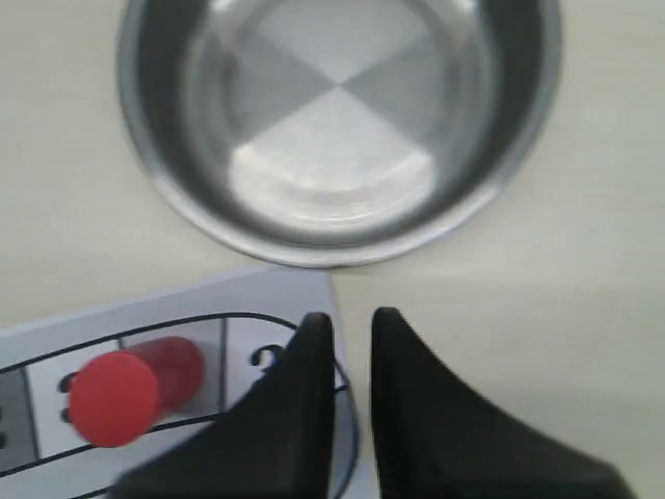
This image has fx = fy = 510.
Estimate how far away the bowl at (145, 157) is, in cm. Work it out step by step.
Actual size ≈ 16.5 cm
Opposite edges: (129, 134), (538, 134)
Size in pixels = 538 - 129 = 409 px
Distance from the camera = focal length · actual size / size in pixels = 510 · 16.5 / 409 = 20.6 cm
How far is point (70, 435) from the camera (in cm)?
23.7
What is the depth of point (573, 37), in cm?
25.6
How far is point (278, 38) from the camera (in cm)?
25.5
